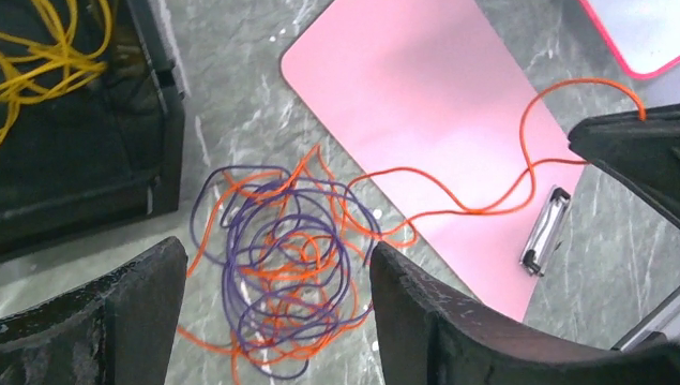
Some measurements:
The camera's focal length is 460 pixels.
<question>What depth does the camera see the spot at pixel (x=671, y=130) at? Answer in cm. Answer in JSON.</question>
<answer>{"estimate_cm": 20.0}</answer>
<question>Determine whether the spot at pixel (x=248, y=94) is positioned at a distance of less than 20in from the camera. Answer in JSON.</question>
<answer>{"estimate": true}</answer>
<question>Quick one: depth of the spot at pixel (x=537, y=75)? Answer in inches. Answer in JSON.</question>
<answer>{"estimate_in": 19.3}</answer>
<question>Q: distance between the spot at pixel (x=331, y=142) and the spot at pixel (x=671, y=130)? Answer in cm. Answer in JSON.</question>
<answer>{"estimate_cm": 19.3}</answer>
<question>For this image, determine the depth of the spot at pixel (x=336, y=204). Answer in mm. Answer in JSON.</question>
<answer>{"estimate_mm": 328}</answer>
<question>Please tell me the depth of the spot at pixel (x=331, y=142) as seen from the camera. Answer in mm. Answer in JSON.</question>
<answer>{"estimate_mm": 331}</answer>
